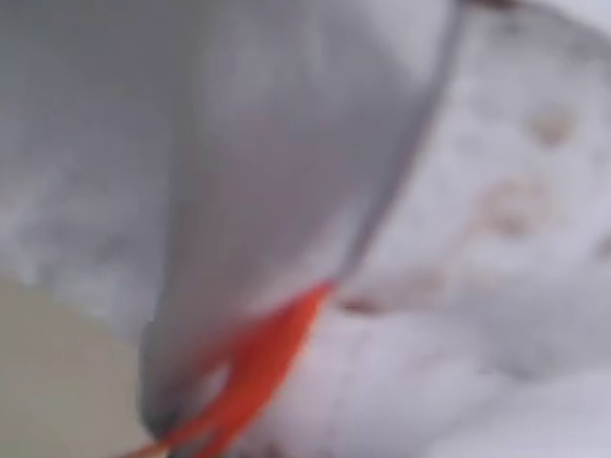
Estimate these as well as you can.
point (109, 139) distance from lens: 13.7 in
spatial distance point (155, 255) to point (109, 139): 1.9 in
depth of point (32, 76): 14.2 in
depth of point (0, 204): 15.0 in
